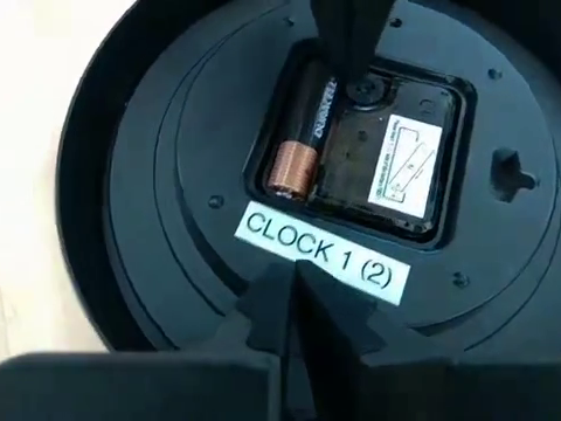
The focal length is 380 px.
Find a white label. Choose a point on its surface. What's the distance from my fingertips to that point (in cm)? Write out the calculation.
Where the fingertips would meet: at (296, 280), depth ~ 11.0 cm
White label: at (402, 180), depth ~ 14.3 cm
Ahead = object depth - fingertip depth = 14.3 - 11.0 = 3.3 cm
Right of the fingertips ~ 4.3 cm
Down from the fingertips ~ -3.2 cm
Straight-line distance = sqrt(ahead**2 + right**2 + down**2) = sqrt(3.3**2 + 4.3**2 + (-3.2)**2) = 6.3 cm
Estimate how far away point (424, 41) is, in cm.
16.5
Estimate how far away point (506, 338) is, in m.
0.13
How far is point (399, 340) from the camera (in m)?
0.06
